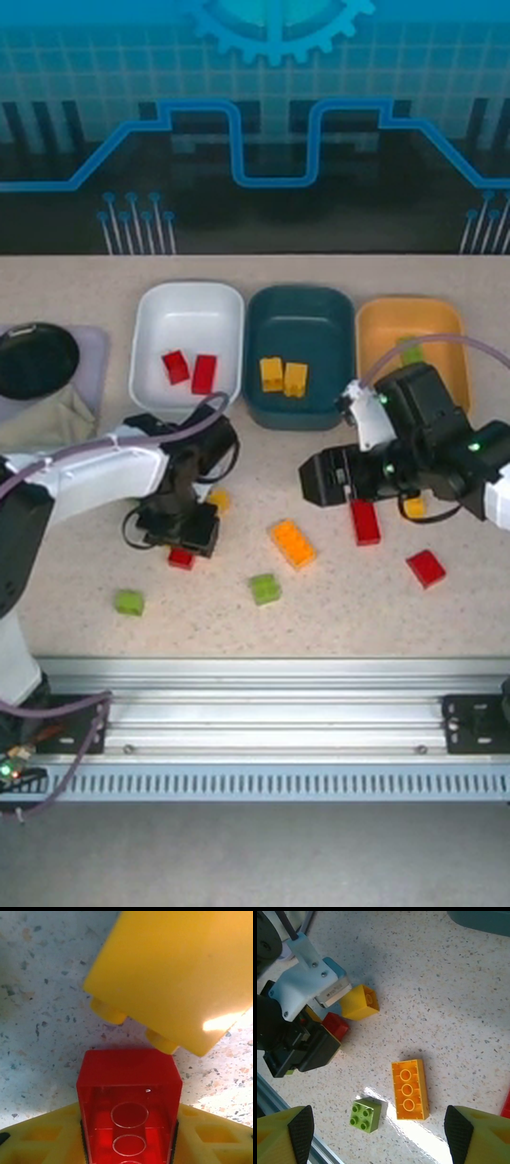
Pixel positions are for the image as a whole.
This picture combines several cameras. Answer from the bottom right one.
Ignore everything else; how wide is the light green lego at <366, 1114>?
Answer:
about 0.035 meters
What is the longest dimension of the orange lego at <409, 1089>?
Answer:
about 0.063 meters
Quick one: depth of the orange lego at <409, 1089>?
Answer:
about 0.225 meters
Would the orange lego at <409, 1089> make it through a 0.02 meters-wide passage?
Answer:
no
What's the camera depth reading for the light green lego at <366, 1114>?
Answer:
about 0.250 meters
